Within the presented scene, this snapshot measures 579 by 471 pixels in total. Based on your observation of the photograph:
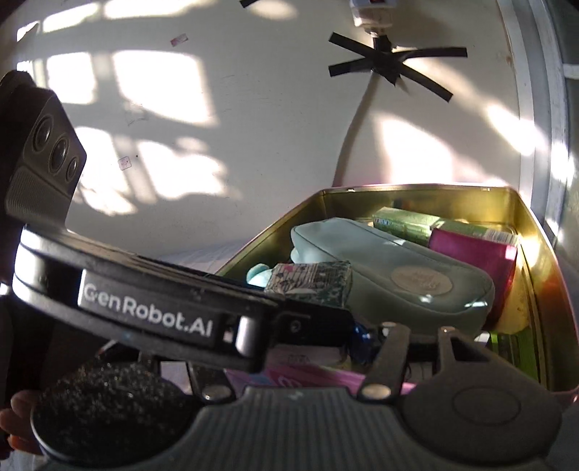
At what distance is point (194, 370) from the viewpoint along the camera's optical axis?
64 millimetres

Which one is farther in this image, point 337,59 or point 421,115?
point 421,115

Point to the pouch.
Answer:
(383, 265)

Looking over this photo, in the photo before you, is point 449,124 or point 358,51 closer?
point 358,51

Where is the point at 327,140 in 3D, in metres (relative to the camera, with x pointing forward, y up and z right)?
(0.390, 0.166, 0.046)

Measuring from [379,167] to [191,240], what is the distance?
0.38m

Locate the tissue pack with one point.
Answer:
(311, 279)

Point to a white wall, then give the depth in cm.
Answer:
[217,145], 41.0 cm

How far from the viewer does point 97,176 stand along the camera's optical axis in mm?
455

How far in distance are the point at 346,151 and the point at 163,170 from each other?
0.33 m

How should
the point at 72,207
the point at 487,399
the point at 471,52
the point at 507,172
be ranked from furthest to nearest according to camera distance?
the point at 72,207 → the point at 507,172 → the point at 471,52 → the point at 487,399

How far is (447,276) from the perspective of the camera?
176 millimetres

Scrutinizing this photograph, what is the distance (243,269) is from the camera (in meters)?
0.28

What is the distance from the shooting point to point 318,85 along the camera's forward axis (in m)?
0.35

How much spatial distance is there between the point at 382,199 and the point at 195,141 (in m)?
0.32

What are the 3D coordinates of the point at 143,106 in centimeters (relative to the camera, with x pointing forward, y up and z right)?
(37.6, 25.6, -27.6)

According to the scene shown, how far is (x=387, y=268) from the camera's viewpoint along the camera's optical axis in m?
0.20

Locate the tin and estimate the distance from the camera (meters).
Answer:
(521,232), 0.244 meters

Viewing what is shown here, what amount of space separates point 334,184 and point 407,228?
0.520 ft

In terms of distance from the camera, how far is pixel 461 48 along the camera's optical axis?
0.904 ft

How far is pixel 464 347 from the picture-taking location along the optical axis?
73 mm
